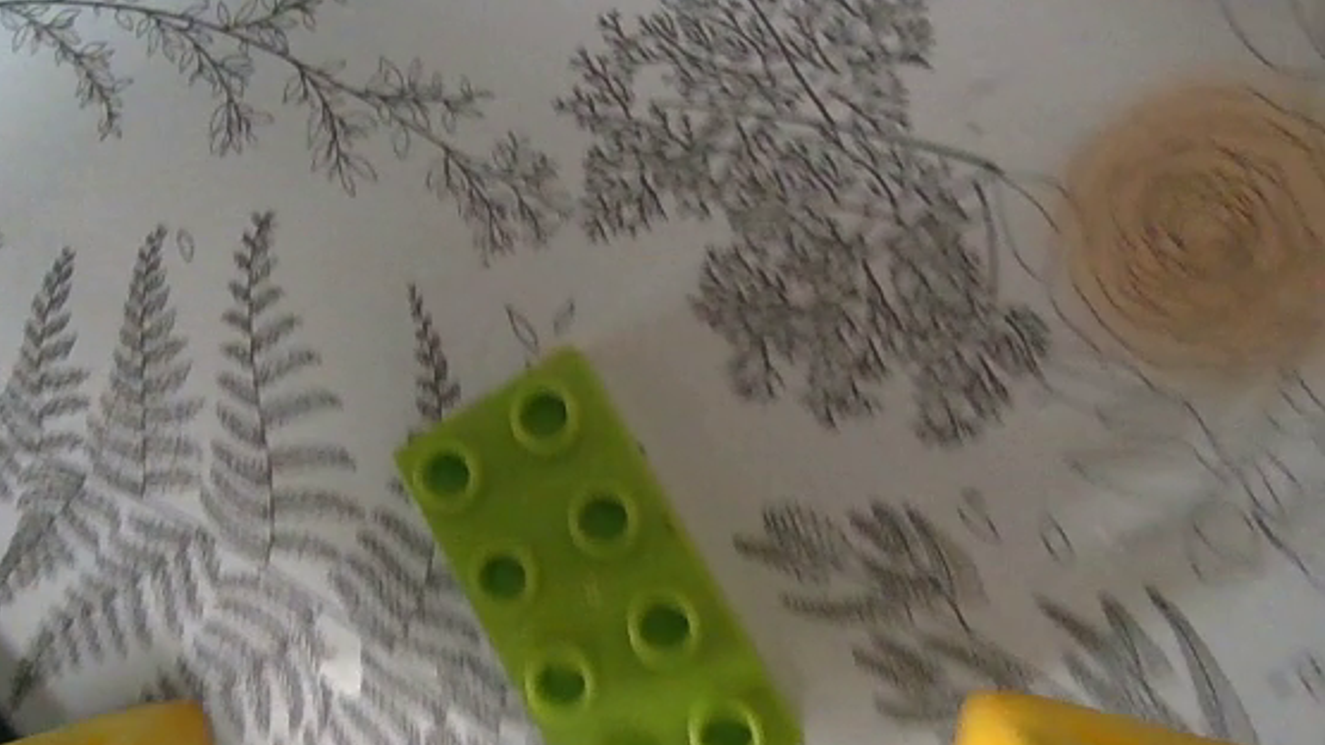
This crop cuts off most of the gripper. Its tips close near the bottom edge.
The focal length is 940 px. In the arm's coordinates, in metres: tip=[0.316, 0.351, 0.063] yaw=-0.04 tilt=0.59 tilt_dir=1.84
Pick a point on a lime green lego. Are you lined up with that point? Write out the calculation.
Lime green lego: at (648, 688)
Where the gripper would land: (629, 682)
Offset right in the picture ≈ 0.003 m
Offset up in the picture ≈ -0.001 m
Picture right, in the arm's axes = (cos(yaw), sin(yaw)) = (cos(-0.04), sin(-0.04)) = (0.999, -0.040)
Picture up, in the arm's axes = (-sin(yaw), cos(yaw)) = (0.040, 0.999)
Move = offset right * picture right + offset up * picture up = 0.003 * (0.999, -0.040) + (-0.001) * (0.040, 0.999) = (0.003, -0.001) m
Goal = tip + move = (0.316, 0.351) + (0.003, -0.001) = (0.319, 0.350) m
Length of the move = sqrt(0.003^2 + (-0.001)^2) = 0.003 m
Lined up (within 0.02 m)? 0.003 < 0.02, so yes
